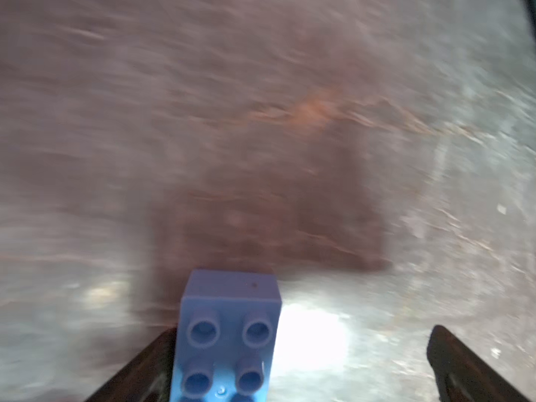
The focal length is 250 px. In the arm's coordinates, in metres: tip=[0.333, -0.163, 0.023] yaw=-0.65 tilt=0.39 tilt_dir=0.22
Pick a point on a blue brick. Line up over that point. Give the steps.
Blue brick: pixel (230, 304)
Where the gripper would land: (293, 318)
Error right in the image ≈ -0.024 m
Error up in the image ≈ 0.020 m
Image right, in the arm's axes = (cos(yaw), sin(yaw)) = (cos(-0.65), sin(-0.65)) = (0.796, -0.605)
Image up, in the arm's axes = (-sin(yaw), cos(yaw)) = (0.605, 0.796)
Move = error right × image right + error up × image up = -0.024 × (0.796, -0.605) + 0.020 × (0.605, 0.796) = (-0.007, 0.030) m
Target = tip + move = (0.333, -0.163) + (-0.007, 0.030) = (0.326, -0.133) m
Distance to move = √((-0.007)² + 0.030²) = 0.031 m
Lined up before moving (within 0.02 m)? 0.031 ≥ 0.02, so no
